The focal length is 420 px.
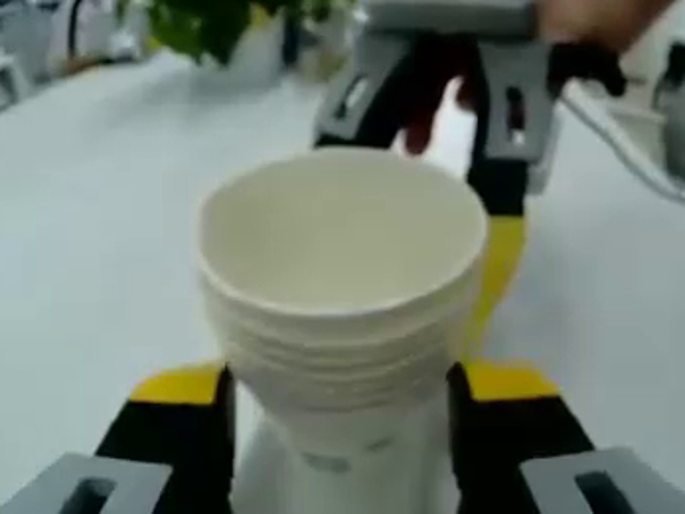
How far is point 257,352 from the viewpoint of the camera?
0.087m

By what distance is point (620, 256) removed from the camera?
254 mm

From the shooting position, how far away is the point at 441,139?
42.5 cm

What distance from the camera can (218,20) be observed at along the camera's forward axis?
502 mm

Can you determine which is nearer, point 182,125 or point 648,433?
point 648,433

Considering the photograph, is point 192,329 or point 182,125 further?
point 182,125

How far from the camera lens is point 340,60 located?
61.3cm

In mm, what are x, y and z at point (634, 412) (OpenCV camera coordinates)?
(142, 83, 161)

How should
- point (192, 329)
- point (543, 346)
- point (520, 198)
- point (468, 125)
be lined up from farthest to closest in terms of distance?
point (468, 125), point (192, 329), point (543, 346), point (520, 198)

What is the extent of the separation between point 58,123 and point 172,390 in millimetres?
670

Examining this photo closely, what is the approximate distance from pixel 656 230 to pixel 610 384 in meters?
0.172

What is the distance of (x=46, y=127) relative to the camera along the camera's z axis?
0.542 m

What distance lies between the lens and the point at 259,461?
6.40 inches

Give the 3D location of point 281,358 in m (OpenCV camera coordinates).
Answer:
(-0.012, 0.021, 0.085)

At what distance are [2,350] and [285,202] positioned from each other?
22.8cm

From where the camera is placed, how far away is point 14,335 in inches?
8.14

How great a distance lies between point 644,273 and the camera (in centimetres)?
23.6

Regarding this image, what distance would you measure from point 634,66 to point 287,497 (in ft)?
17.086

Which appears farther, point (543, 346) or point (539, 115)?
point (543, 346)

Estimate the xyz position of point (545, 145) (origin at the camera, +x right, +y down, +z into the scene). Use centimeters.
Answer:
(7.6, -3.9, 14.0)

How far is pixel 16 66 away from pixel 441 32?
2.899m

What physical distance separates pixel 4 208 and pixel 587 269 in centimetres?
52.5

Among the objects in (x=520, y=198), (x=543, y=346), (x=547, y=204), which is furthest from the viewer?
(x=547, y=204)
